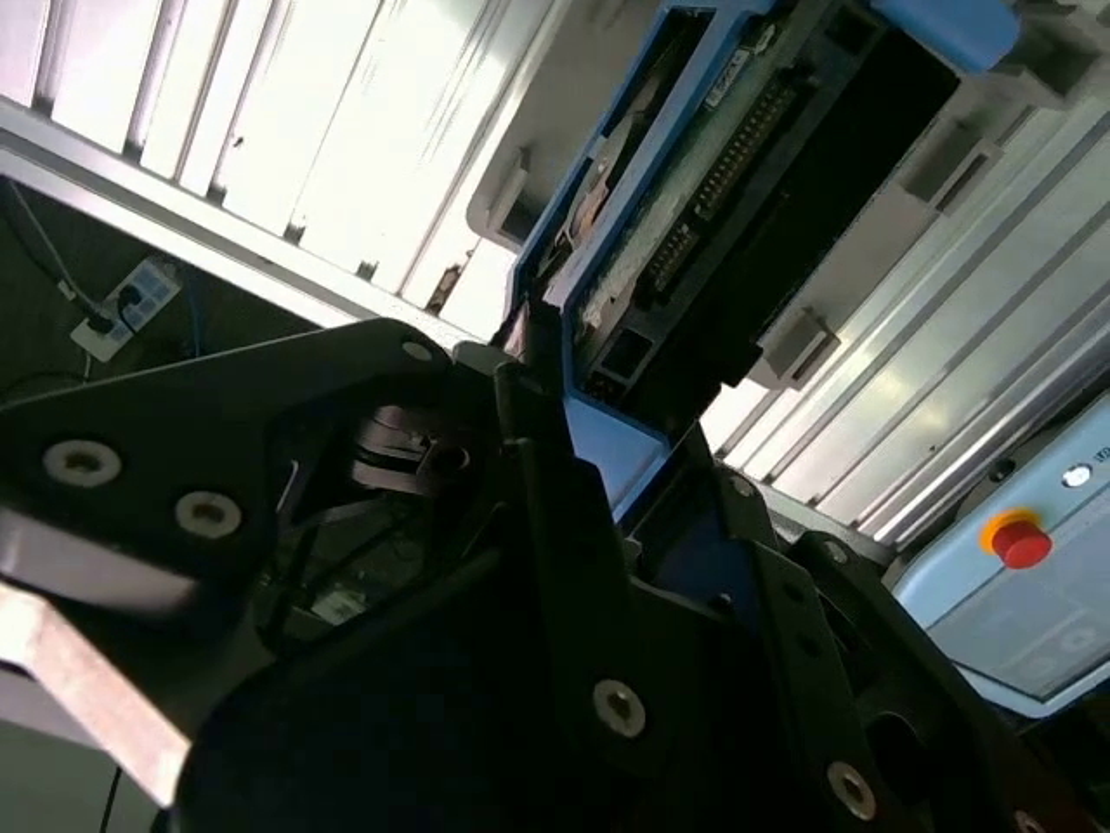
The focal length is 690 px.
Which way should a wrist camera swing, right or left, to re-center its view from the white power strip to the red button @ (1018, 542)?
Right.
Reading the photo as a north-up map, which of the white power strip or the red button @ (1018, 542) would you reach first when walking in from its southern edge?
The red button.
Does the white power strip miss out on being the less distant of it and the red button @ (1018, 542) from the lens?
Yes.
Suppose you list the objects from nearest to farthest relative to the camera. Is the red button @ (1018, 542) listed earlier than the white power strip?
Yes.
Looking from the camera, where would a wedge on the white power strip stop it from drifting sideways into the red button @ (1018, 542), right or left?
Right.
